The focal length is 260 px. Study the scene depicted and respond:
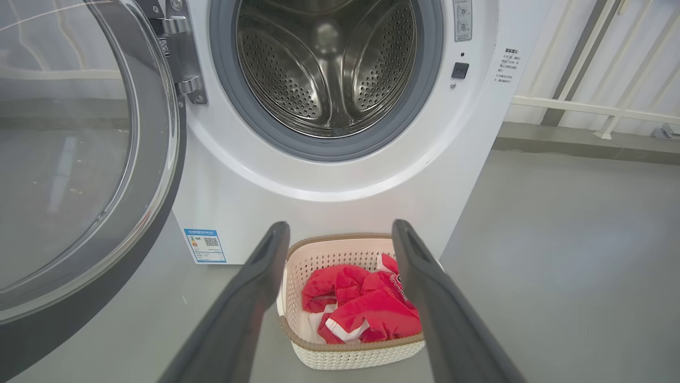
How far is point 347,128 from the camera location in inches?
18.56

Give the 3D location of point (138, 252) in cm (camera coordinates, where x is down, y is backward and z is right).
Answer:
(7.2, -26.4, -20.6)

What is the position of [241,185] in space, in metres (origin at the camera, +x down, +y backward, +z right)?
(0.004, -0.463, -0.171)

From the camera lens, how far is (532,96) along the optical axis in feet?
4.218

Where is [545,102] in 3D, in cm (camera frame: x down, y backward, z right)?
(-41.1, -128.1, 105.4)

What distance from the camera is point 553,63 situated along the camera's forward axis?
1.191 metres

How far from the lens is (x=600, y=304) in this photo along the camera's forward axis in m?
0.564

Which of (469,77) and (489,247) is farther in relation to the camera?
(489,247)

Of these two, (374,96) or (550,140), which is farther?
(550,140)

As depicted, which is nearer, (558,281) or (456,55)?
(456,55)

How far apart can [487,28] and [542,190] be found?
2.750 ft

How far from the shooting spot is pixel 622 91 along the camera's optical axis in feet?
3.828

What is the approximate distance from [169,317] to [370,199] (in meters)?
0.447

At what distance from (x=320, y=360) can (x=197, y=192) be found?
0.343 metres

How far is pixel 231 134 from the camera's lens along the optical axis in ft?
1.403

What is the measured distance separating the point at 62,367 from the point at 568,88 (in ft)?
6.429

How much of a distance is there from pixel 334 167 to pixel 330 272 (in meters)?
0.209

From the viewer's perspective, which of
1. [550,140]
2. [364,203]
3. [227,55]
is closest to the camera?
[227,55]

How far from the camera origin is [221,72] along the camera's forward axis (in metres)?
0.374

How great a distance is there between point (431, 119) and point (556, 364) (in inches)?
19.68

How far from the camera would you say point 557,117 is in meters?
1.385

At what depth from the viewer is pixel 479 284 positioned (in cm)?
59.5

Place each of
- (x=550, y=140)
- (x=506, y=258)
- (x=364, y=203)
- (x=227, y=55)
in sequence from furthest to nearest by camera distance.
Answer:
(x=550, y=140) > (x=506, y=258) > (x=364, y=203) > (x=227, y=55)
